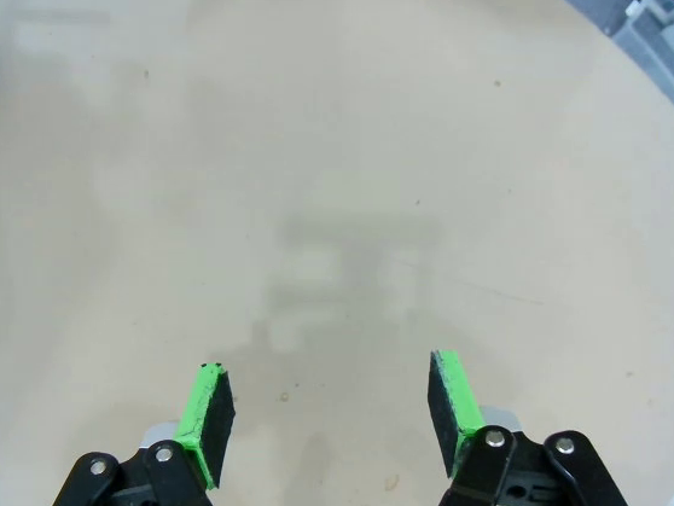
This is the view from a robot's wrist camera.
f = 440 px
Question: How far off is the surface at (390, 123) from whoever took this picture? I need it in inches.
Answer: 8.6 inches

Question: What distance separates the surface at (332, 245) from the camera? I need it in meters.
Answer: 0.215 meters

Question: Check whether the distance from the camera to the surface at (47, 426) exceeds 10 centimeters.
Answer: yes

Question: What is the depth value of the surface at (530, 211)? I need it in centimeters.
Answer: 21.9 centimeters

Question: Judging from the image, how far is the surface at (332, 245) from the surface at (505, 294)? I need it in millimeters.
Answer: 94 millimeters

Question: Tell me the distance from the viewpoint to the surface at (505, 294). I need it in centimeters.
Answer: 21.8 centimeters

